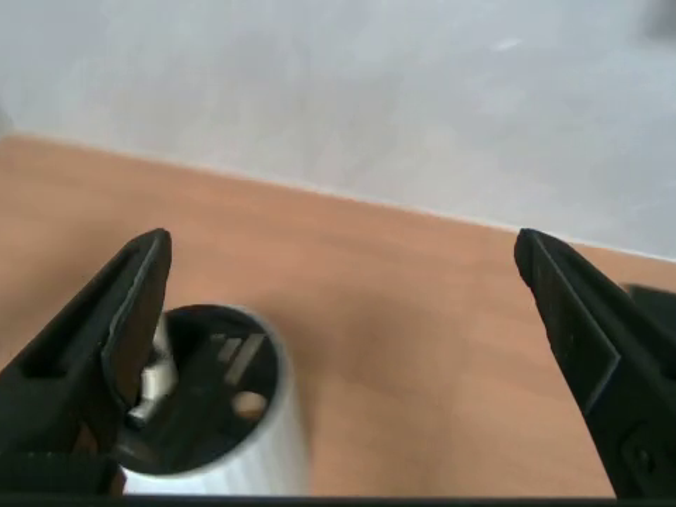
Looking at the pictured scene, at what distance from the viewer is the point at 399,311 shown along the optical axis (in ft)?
2.17

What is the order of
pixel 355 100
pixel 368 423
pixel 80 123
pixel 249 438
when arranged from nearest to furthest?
pixel 249 438
pixel 368 423
pixel 355 100
pixel 80 123

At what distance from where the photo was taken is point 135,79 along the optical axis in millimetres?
845

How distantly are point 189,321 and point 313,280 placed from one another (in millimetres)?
344

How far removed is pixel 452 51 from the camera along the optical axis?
0.62 m

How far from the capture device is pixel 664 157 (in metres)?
0.62

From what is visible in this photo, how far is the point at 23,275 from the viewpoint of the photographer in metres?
0.75

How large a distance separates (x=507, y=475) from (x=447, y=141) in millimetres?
455

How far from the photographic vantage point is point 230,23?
2.313 ft

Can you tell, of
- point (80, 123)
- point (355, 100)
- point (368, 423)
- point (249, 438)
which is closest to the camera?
point (249, 438)

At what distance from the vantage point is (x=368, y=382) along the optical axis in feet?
1.89

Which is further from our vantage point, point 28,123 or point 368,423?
point 28,123

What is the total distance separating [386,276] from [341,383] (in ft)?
0.67

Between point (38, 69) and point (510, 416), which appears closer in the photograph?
point (510, 416)

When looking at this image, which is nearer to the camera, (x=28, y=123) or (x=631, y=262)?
(x=631, y=262)

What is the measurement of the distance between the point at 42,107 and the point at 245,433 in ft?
3.32

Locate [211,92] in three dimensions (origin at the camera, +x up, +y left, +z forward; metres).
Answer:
(0.285, 0.223, 0.802)

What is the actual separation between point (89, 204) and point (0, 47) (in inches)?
15.45

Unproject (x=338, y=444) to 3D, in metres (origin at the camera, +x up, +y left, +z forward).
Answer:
(-0.213, -0.001, 0.514)

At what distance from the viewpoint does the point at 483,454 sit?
1.664ft

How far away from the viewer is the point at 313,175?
2.779ft

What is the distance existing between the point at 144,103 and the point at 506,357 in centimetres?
78.1

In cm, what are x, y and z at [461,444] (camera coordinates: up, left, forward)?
(-21.1, -13.6, 51.6)
